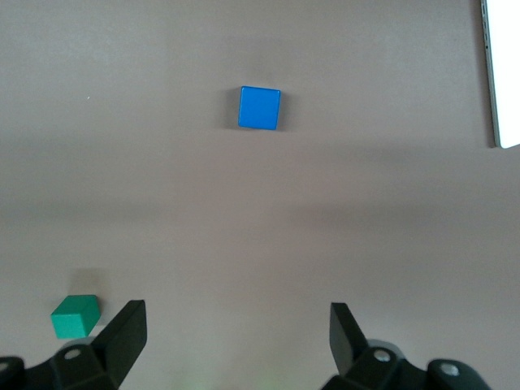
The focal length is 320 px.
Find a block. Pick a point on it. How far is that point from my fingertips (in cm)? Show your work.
Where the fingertips would meet: at (241, 310), depth ≈ 16.4 cm
Block: at (258, 109), depth ≈ 39.6 cm
Forward = object depth − fingertip depth = 39.6 − 16.4 = 23.2 cm
Right of the fingertips ≈ 0.7 cm
Down from the fingertips ≈ -16.9 cm
Straight-line distance = √(forward² + right² + down²) = √(23.2² + 0.7² + (-16.9)²) = 28.7 cm
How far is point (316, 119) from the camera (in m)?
0.45
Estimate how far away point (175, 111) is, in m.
0.44
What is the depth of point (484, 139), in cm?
46.6
